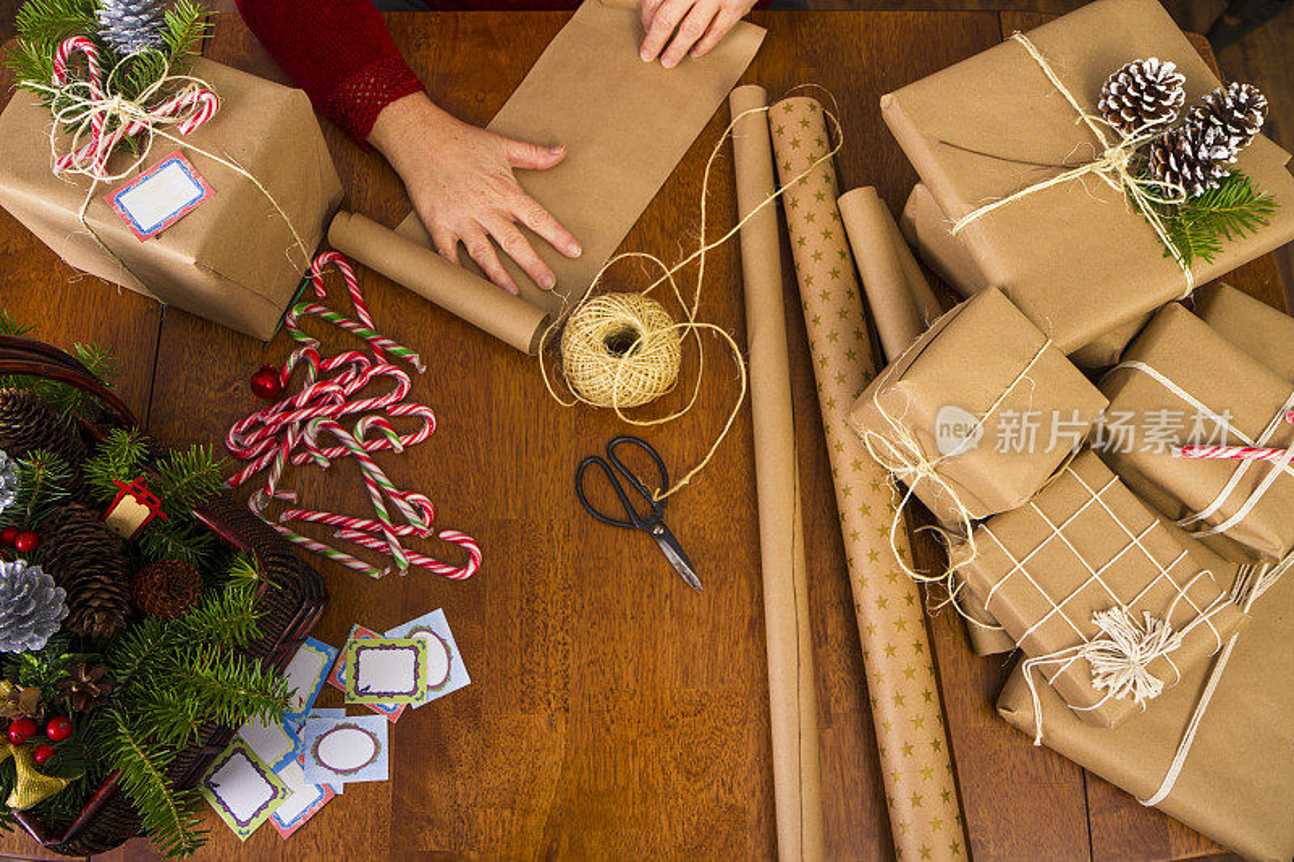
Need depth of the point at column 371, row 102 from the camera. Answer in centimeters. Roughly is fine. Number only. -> 96
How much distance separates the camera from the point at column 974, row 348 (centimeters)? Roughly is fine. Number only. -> 77
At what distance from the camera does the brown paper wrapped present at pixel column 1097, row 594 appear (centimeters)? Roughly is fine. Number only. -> 80
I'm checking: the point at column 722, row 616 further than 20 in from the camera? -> yes
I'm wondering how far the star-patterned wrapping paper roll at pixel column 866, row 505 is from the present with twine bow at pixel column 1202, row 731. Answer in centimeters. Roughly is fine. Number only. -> 29
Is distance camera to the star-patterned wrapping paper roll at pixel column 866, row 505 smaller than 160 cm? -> yes
